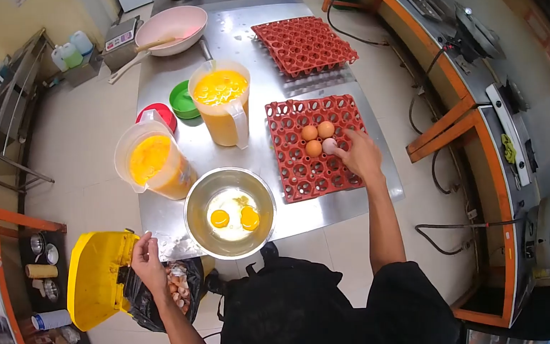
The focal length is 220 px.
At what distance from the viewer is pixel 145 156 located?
419mm

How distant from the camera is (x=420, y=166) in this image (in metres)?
1.629

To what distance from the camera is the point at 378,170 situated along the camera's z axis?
0.430 m

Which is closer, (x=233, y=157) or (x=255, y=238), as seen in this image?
(x=255, y=238)

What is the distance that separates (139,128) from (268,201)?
35.3 centimetres

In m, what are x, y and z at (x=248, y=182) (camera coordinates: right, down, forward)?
(-0.065, 0.025, 0.538)

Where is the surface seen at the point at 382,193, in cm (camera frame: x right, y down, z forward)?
(21.9, 4.3, 41.0)

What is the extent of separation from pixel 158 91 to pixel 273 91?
411 millimetres

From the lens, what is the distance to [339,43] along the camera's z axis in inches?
27.34

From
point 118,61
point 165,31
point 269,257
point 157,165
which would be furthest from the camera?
point 118,61

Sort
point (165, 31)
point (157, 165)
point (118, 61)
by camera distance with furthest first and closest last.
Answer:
point (118, 61) > point (165, 31) > point (157, 165)

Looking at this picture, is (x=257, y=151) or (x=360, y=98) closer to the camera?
(x=257, y=151)

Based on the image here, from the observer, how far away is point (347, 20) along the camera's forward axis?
209.6 centimetres

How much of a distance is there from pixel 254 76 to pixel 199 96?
0.318 meters

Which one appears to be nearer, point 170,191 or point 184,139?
point 170,191

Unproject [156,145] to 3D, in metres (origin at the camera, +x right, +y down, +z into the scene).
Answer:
(-0.259, -0.059, 0.429)

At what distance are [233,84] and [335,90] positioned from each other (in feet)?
1.312

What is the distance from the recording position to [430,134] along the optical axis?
1329 millimetres

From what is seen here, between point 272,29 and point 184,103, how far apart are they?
0.436 metres

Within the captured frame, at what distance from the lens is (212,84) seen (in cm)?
46.1

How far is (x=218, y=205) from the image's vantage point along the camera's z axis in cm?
55.9

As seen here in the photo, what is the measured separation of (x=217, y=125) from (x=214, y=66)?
14.6cm

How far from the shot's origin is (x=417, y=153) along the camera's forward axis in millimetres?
1497
